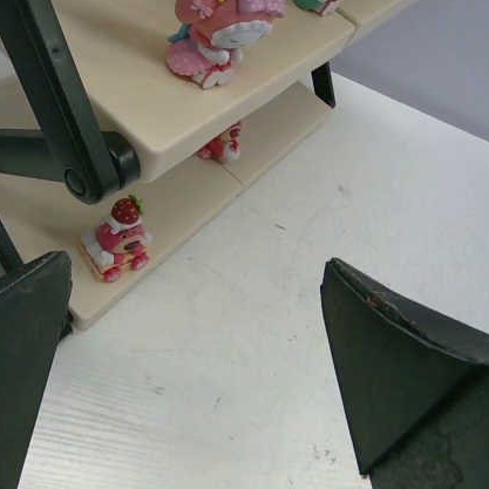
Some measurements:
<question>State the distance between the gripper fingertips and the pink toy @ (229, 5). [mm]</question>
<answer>Close to 102 millimetres.</answer>
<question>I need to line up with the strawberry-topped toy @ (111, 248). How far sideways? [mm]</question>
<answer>It comes to 72 millimetres to the left.</answer>
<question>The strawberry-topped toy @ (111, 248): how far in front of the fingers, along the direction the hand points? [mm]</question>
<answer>Around 121 millimetres forward.</answer>
